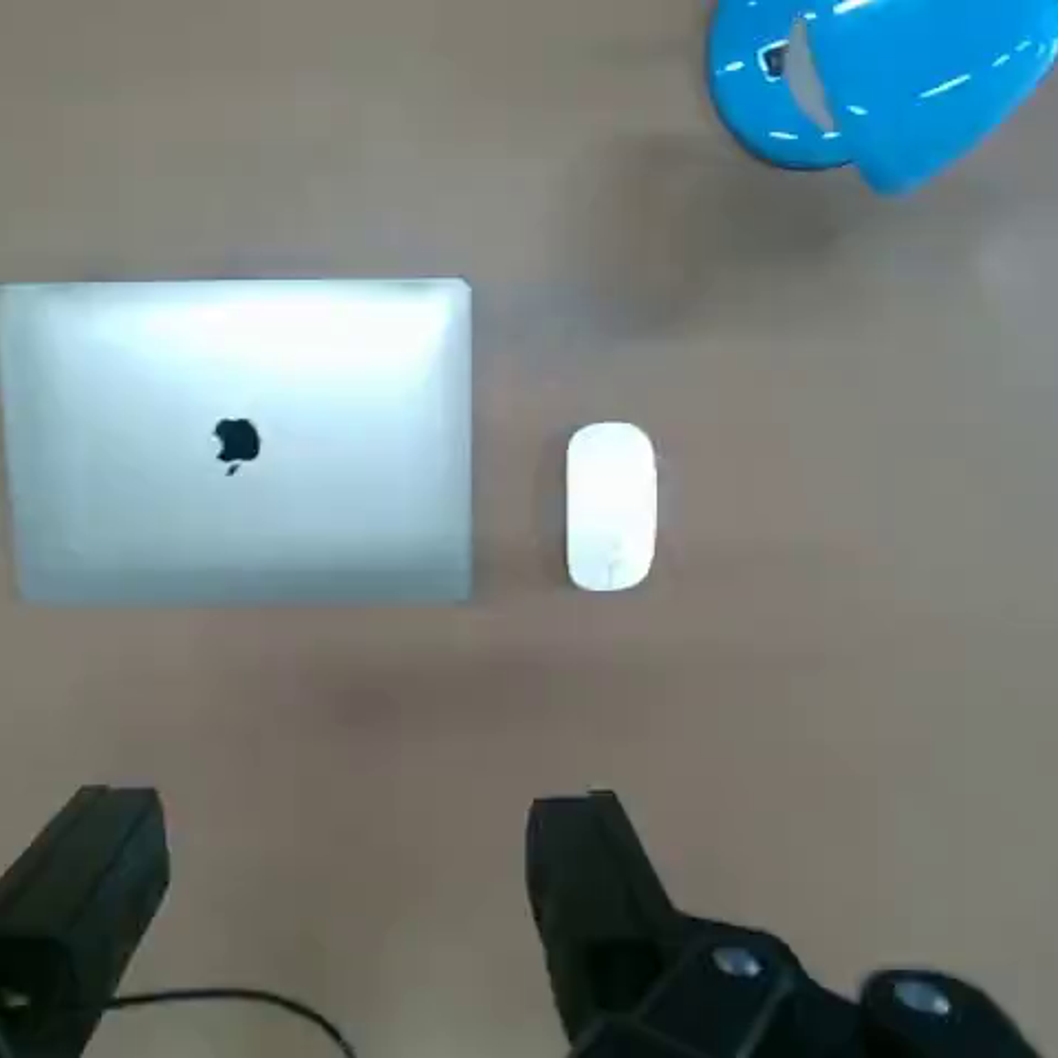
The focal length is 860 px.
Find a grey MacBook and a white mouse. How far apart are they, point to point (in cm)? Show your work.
Grey MacBook: pixel (221, 441), depth ≈ 55.7 cm
White mouse: pixel (609, 452), depth ≈ 56.0 cm
Difference in the image plane ≈ 25.4 cm
Depth difference = 56.0 - 55.7 = 0.3 cm
Distance = √(difference in the image plane² + depth difference²) = √(25.4² + 0.3²) = 25.4 cm
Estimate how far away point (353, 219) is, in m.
0.545
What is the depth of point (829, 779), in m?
0.610
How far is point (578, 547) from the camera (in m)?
0.568
